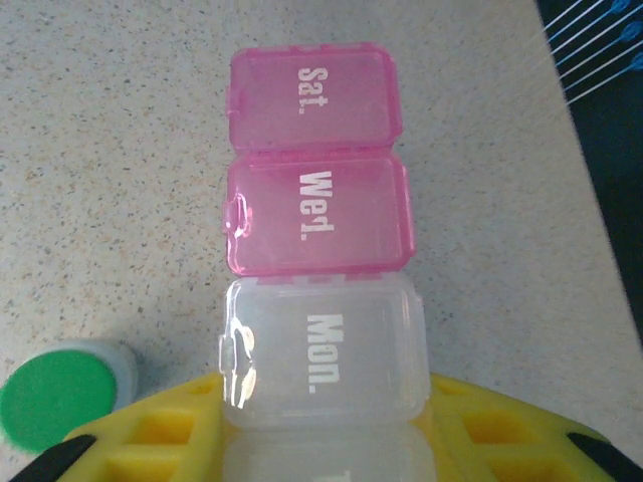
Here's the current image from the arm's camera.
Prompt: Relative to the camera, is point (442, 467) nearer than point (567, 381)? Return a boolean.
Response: True

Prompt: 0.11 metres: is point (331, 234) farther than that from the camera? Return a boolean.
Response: False

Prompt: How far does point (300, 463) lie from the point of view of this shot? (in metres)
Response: 0.071 metres.

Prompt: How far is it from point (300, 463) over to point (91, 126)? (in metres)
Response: 0.300 metres.

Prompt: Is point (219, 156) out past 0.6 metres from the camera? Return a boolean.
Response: False

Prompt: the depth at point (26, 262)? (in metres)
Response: 0.252 metres.

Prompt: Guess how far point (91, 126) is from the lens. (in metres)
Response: 0.286 metres.

